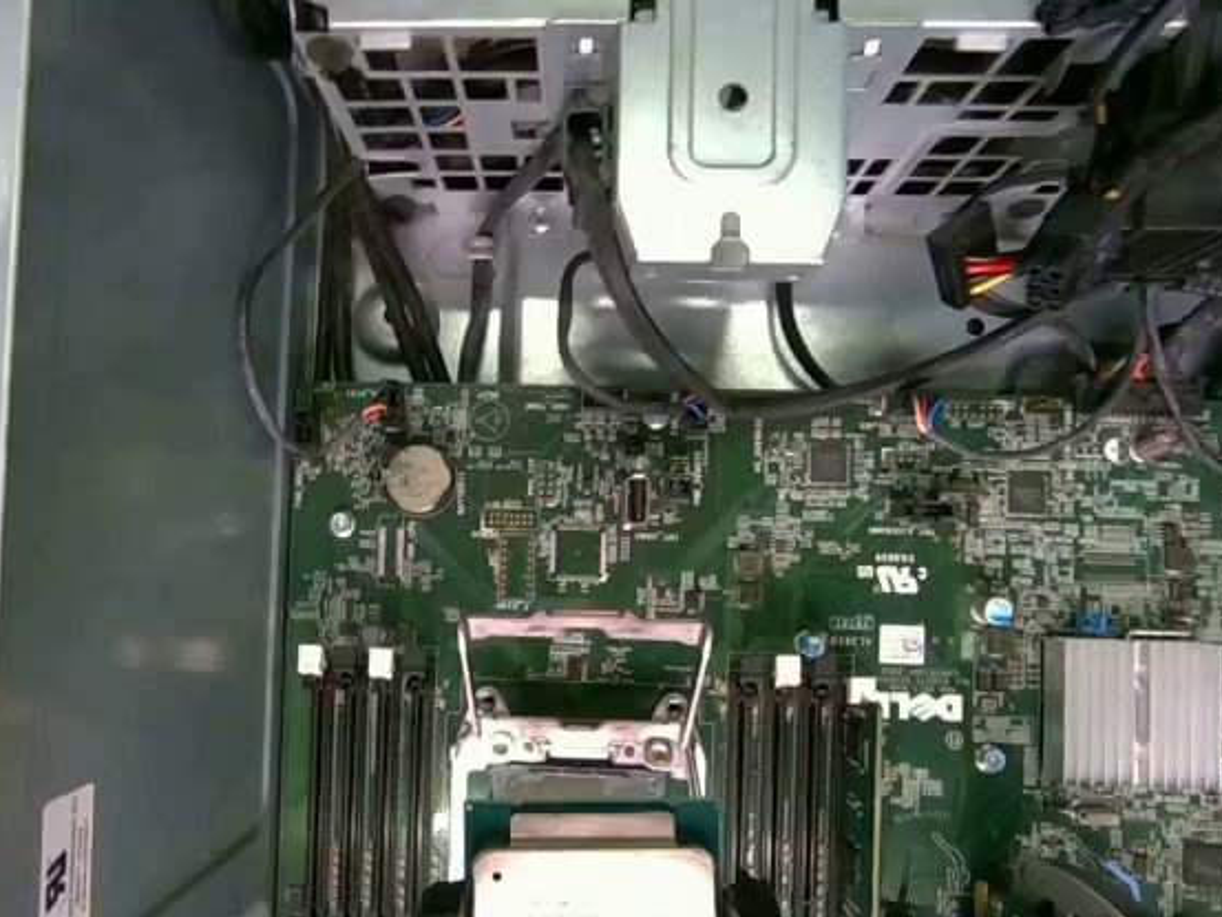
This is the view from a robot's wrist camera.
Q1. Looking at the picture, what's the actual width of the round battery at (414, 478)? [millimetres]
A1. 23 millimetres

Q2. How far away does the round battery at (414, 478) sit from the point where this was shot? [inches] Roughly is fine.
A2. 10 inches

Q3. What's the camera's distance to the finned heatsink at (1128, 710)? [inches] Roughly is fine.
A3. 10 inches

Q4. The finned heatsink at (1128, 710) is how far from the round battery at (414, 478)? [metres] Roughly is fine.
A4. 0.21 metres

